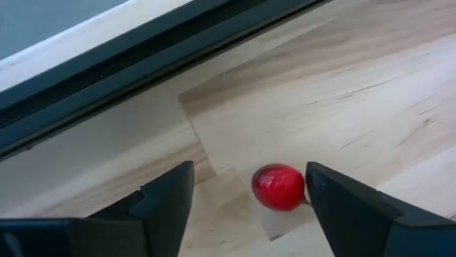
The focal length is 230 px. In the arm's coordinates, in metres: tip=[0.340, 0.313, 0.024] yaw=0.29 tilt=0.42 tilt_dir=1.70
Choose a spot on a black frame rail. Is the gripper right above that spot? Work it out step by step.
Black frame rail: pixel (143, 65)
Spot straight below the gripper: (250, 170)
Offset right in the picture ~ -0.047 m
Offset up in the picture ~ 0.045 m
Picture right, in the arm's axes = (cos(yaw), sin(yaw)) = (cos(0.29), sin(0.29)) = (0.958, 0.286)
Picture up, in the arm's axes = (-sin(yaw), cos(yaw)) = (-0.286, 0.958)
Move = offset right * picture right + offset up * picture up = -0.047 * (0.958, 0.286) + 0.045 * (-0.286, 0.958) = (-0.058, 0.030) m
Target = tip + move = (0.340, 0.313) + (-0.058, 0.030) = (0.282, 0.343) m
Distance to move = sqrt((-0.058)**2 + 0.030**2) = 0.065 m
Lined up (within 0.02 m)? 0.065 >= 0.02, so no
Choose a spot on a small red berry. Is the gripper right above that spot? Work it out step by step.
Small red berry: pixel (278, 187)
Spot straight below the gripper: (250, 170)
Offset right in the picture ~ 0.010 m
Offset up in the picture ~ -0.006 m
Picture right, in the arm's axes = (cos(yaw), sin(yaw)) = (cos(0.29), sin(0.29)) = (0.958, 0.286)
Picture up, in the arm's axes = (-sin(yaw), cos(yaw)) = (-0.286, 0.958)
Move = offset right * picture right + offset up * picture up = 0.010 * (0.958, 0.286) + (-0.006) * (-0.286, 0.958) = (0.011, -0.003) m
Target = tip + move = (0.340, 0.313) + (0.011, -0.003) = (0.351, 0.310) m
Distance to move = sqrt(0.011**2 + (-0.003)**2) = 0.011 m
Lined up (within 0.02 m)? 0.011 < 0.02, so yes
